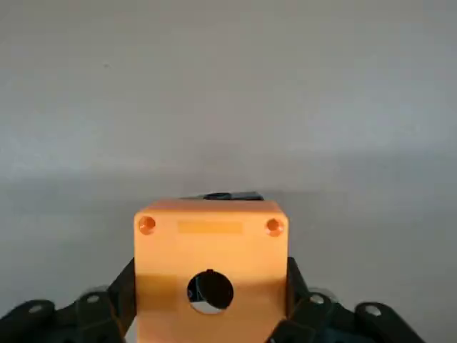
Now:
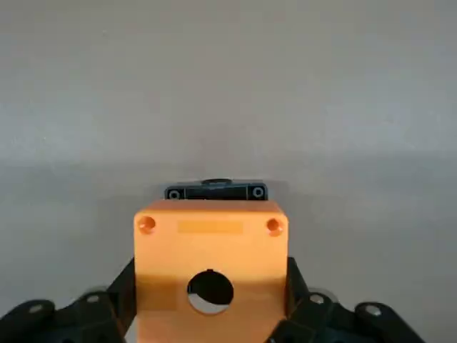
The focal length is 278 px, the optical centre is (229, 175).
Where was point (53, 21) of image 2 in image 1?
[60, 56]
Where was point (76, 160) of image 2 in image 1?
[85, 182]
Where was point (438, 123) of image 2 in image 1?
[417, 131]
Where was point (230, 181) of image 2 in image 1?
[230, 194]
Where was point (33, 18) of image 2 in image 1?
[41, 54]
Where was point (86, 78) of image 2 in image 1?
[91, 106]
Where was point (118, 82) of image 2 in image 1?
[122, 108]
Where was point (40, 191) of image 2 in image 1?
[53, 213]
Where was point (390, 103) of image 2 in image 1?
[372, 115]
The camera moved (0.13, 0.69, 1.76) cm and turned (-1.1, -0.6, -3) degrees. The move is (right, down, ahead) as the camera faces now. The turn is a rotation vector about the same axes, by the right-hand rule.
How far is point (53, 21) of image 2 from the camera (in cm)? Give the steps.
Match in image 1: (60, 56)
Lens distortion: small
Without the rotation = (60, 56) rotated by (1.1, 0.6, 3) degrees = (69, 42)
Parallax in y = 42 - 21 = 21 px
Pixels from centre = 42 - 175 = -133 px
Depth = (focal length * move down - pixels from centre * move ahead) / parallax = (278 * 0.69 - (-133) * 1.76) / 21 = (191.82 - (-234.08)) / 21 = 425.9 / 21 = 20.3 cm
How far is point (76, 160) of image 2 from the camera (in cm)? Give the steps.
Match in image 1: (85, 182)
Lens distortion: small
Without the rotation = (85, 182) rotated by (1.1, 0.6, 3) degrees = (89, 169)
Parallax in x = 89 - 76 = 13 px
Pixels from centre = 89 - 229 = -140 px
Depth = (focal length * move right - pixels from centre * move ahead) / parallax = (278 * 0.13 - (-140) * 1.76) / 13 = (36.14 - (-246.4)) / 13 = 282.54 / 13 = 21.7 cm
